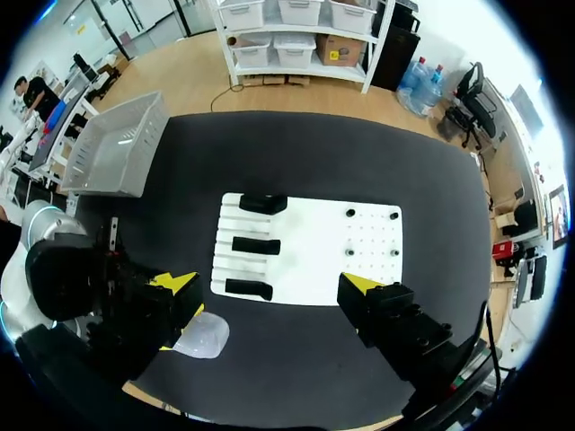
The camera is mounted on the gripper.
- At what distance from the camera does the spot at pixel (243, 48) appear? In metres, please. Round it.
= 1.03
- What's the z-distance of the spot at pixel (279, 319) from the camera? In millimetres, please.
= 245
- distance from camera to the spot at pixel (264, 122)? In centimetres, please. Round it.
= 34
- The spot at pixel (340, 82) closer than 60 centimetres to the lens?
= no
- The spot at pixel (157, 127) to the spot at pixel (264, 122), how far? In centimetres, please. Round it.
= 24
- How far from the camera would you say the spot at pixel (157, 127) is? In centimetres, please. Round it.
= 33
